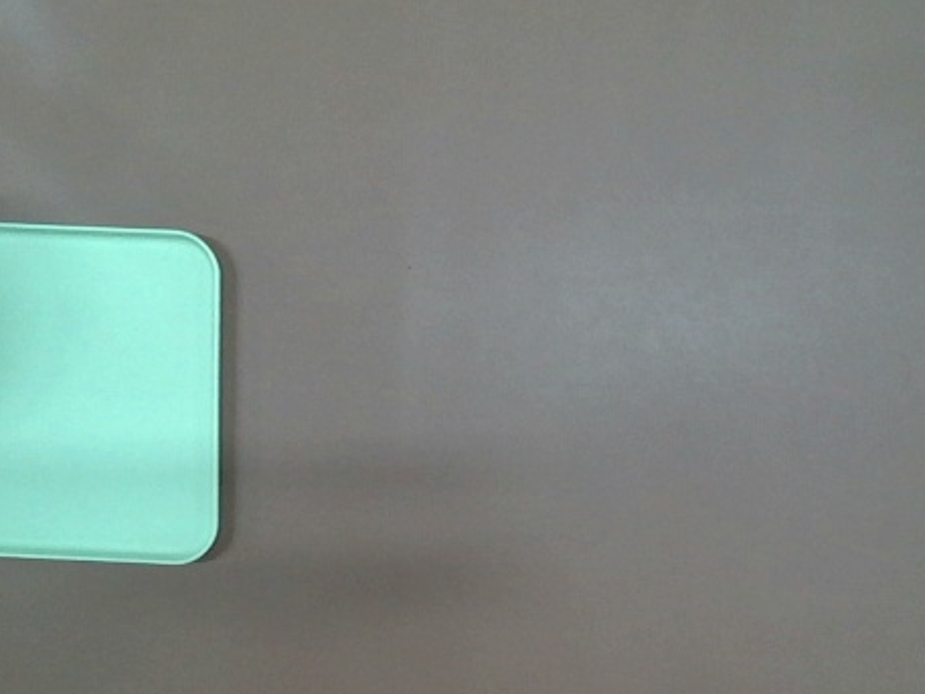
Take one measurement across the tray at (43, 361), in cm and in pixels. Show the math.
Physical size: about 26.5 cm
Opposite edges: (35, 556), (42, 227)
Size in the image = sqrt((42 - 35)^2 + (556 - 227)^2) = 329 px
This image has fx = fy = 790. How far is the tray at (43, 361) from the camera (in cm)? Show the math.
Depth = focal length * physical size / size in the image = 790 * 26.5 / 329 = 63.6 cm
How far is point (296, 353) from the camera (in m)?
0.624
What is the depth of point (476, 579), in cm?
64.2
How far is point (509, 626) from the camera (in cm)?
64.6
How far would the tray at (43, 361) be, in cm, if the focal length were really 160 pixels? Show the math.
Depth = focal length * physical size / size in the image = 160 * 26.5 / 329 = 12.9 cm
